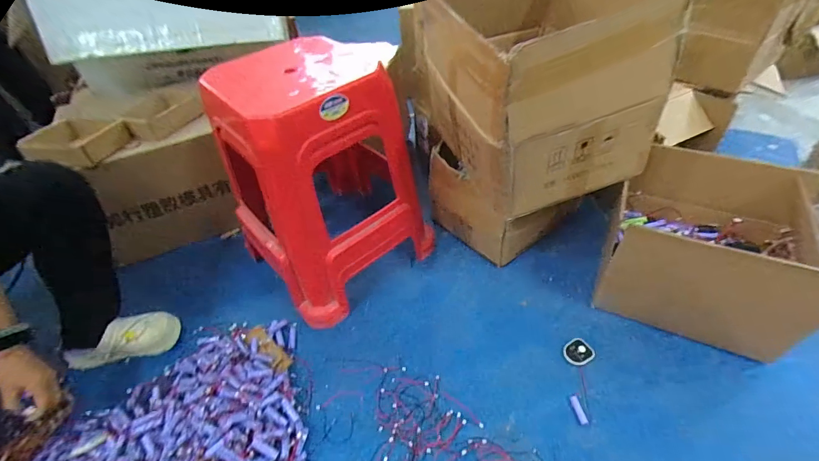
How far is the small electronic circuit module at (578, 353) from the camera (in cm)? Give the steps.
Opposite edges: (568, 341), (587, 364)
Real span ≈ 6.2 cm
Apparent span = √((587 − 568)² + (364 − 341)²) = 30 px
Focal length ≈ 380 px
Depth = focal length × real span ÷ apparent span = 380 × 6.2 ÷ 30 = 78.5 cm
